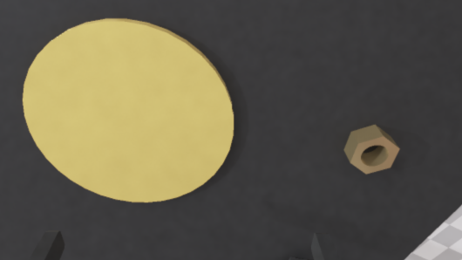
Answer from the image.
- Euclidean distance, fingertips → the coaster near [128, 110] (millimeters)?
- 63 mm from the fingertips.
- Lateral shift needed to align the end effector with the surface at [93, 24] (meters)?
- I'd say 0.039 m to the left.
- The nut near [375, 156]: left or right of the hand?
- Right!
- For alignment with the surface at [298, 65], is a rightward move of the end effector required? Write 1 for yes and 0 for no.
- 1
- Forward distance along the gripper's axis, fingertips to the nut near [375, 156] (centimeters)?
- Looks like 4.1 cm.
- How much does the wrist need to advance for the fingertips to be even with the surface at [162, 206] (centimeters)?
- About 4.8 cm along the axis.
